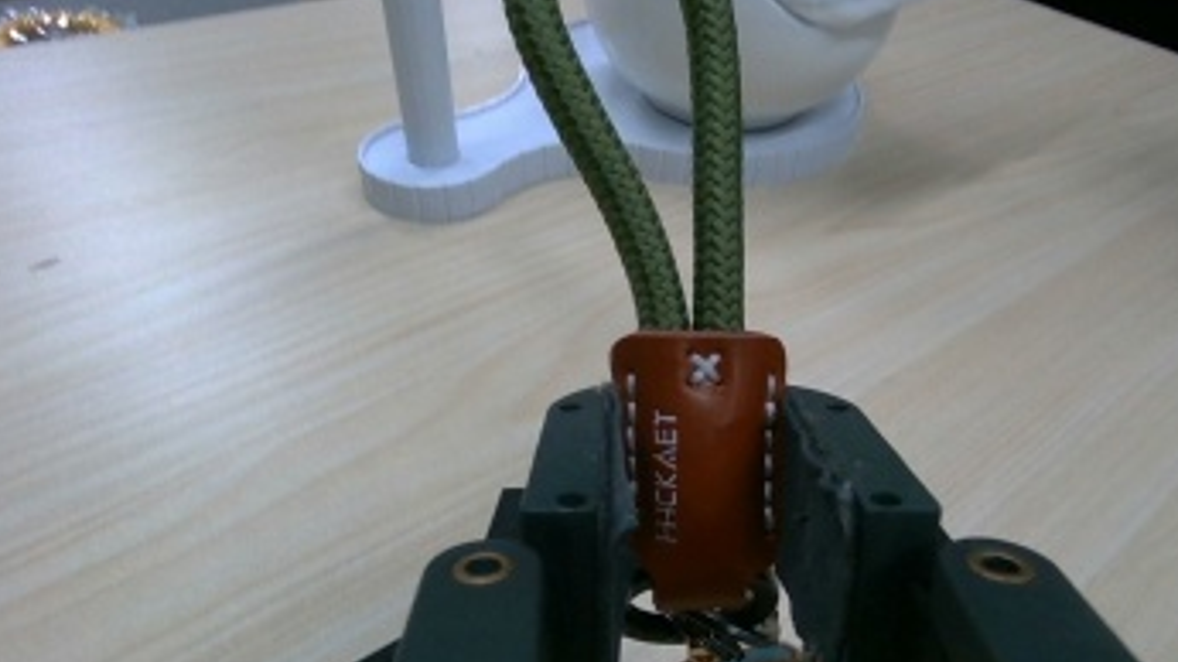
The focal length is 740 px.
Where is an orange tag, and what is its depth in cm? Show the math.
Location: (698, 383)
Edges: (698, 332), (698, 609)
Span in pixels = 609 - 332 = 277 px
Real span ≈ 3.3 cm
Distance = focal length × real span / span in pixels = 740 × 3.3 / 277 = 8.8 cm
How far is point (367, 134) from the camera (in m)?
0.326
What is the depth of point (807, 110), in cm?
34.3
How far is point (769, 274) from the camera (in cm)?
27.5
